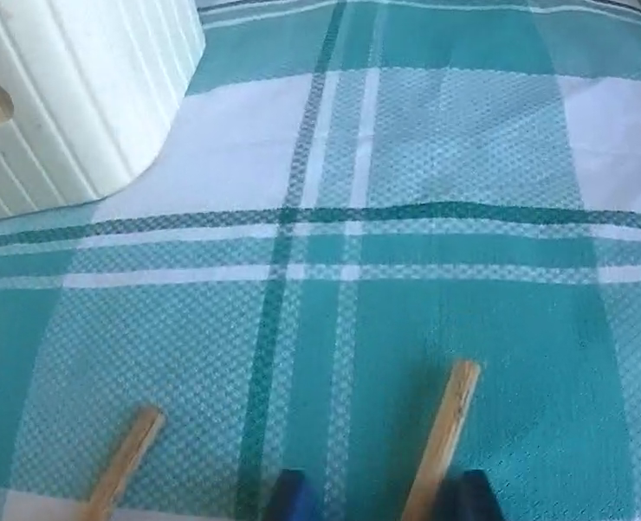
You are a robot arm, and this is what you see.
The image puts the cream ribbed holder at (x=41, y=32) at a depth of 14.0 cm.
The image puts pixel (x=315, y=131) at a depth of 19.9 cm.
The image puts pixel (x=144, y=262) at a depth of 17.3 cm.
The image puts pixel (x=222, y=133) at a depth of 20.7 cm.
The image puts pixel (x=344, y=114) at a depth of 20.2 cm.
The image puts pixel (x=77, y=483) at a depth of 13.0 cm.
